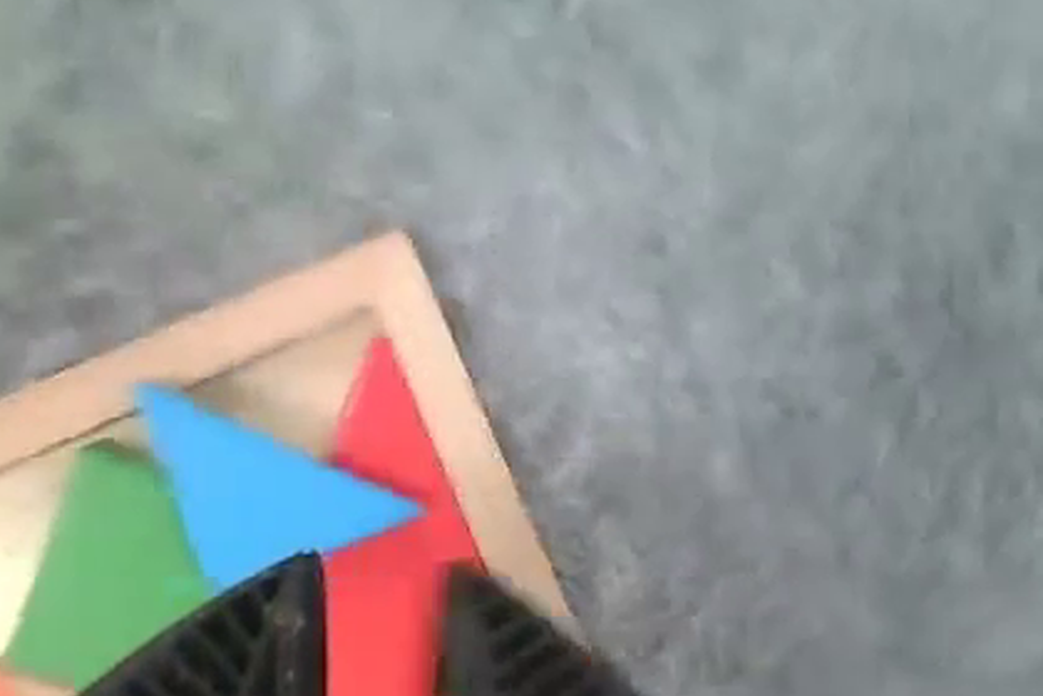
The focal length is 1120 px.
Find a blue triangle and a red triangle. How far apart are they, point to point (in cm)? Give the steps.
Blue triangle: at (257, 503), depth: about 17.9 cm
Red triangle: at (383, 580), depth: about 18.7 cm
Difference in the image plane: about 2.4 cm
Depth difference = 18.7 - 17.9 = 0.8 cm
Total distance = sqrt(difference in the image plane^2 + depth difference^2) = sqrt(2.4^2 + 0.8^2) = 2.5 cm
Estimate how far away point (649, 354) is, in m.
0.199
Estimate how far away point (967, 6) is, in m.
0.202
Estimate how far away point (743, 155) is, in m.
0.199
